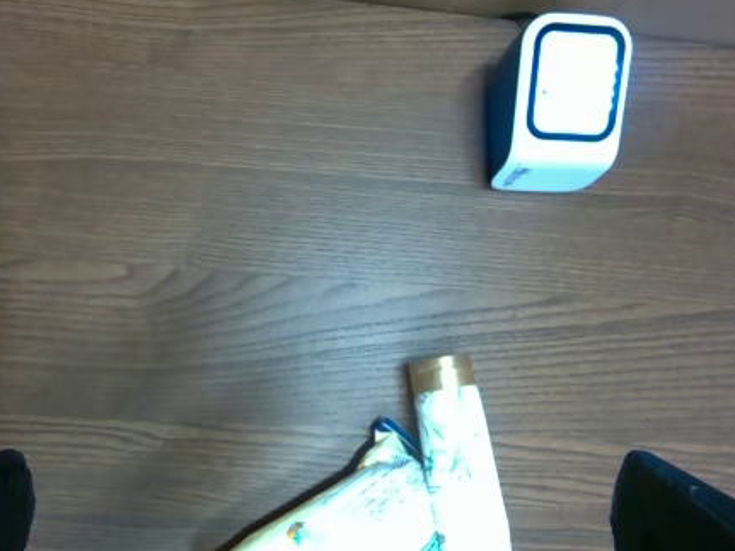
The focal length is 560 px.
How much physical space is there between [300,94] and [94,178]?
18.8 centimetres

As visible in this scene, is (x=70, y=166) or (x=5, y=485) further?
(x=70, y=166)

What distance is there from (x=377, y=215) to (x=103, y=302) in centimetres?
23.7

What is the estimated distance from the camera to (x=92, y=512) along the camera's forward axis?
0.399m

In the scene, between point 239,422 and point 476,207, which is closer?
point 239,422

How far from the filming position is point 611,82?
445mm

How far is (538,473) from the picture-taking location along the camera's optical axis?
47.2 centimetres

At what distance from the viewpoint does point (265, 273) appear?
1.482 feet

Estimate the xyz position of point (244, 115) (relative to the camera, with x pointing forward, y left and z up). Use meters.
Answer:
(0.468, 0.106, 0.137)

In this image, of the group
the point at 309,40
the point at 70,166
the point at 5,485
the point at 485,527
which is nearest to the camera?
the point at 5,485

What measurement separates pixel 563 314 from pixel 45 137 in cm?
46.3

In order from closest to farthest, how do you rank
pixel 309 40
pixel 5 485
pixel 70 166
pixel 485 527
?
pixel 5 485
pixel 485 527
pixel 70 166
pixel 309 40

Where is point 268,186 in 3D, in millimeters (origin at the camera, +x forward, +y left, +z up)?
(463, 84, 75)

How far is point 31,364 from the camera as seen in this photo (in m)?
0.405

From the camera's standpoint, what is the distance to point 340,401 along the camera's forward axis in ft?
1.470

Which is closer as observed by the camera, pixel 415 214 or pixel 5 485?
pixel 5 485

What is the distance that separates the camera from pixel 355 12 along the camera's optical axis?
501 mm

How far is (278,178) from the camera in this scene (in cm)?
46.6

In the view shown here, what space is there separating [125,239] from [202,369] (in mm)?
123

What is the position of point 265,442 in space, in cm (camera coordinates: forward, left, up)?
(43.2, 8.2, -13.3)

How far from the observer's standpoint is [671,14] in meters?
0.523

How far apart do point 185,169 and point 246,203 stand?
0.059 m

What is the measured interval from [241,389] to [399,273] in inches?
6.40
